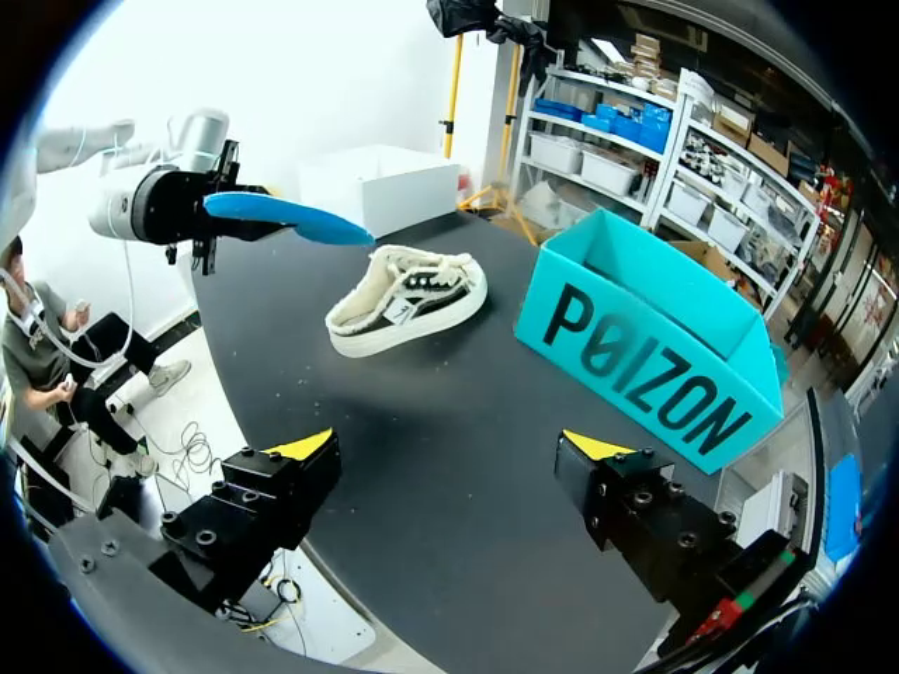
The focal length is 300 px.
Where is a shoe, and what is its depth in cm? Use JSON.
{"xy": [413, 294], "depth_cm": 38.8}
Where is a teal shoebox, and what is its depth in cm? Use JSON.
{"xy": [635, 319], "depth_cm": 28.7}
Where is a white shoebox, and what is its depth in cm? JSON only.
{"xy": [385, 188], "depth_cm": 56.1}
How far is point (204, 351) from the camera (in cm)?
124.3
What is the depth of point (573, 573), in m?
0.21
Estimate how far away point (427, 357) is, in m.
0.40
